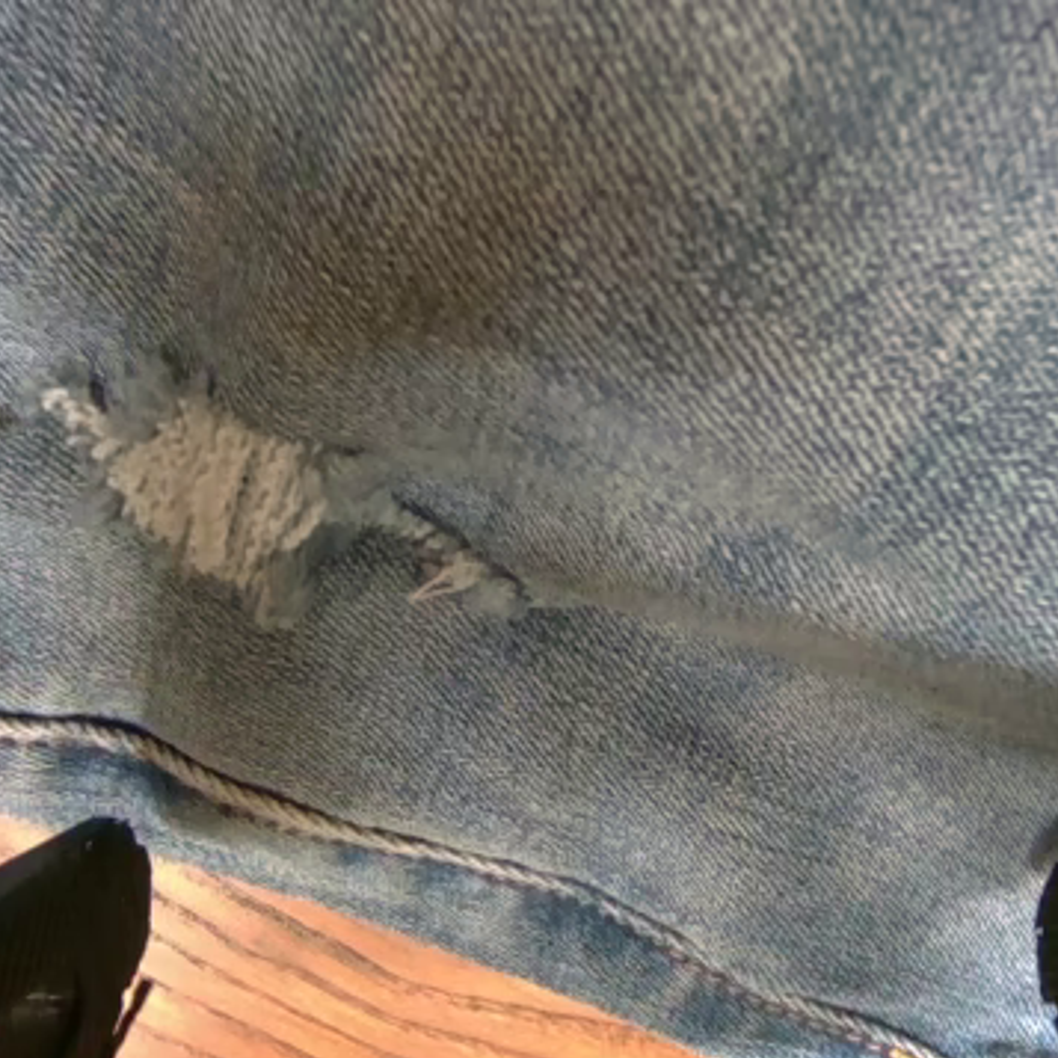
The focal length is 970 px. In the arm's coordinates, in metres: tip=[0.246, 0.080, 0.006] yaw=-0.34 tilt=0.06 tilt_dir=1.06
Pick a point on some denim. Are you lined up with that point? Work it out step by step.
Denim: at (780, 386)
Spot straight below the gripper: (591, 807)
Offset right in the picture ≈ 0.014 m
Offset up in the picture ≈ 0.050 m
Picture right, in the arm's axes = (cos(yaw), sin(yaw)) = (cos(-0.34), sin(-0.34)) = (0.943, -0.333)
Picture up, in the arm's axes = (-sin(yaw), cos(yaw)) = (0.333, 0.943)
Move = offset right · picture right + offset up · picture up = 0.014 · (0.943, -0.333) + 0.050 · (0.333, 0.943) = (0.030, 0.042) m
Target = tip + move = (0.246, 0.080) + (0.030, 0.042) = (0.276, 0.122) m
Distance to move = √(0.030² + 0.042²) = 0.052 m
Lined up (within 0.02 m)? 0.052 ≥ 0.02, so no
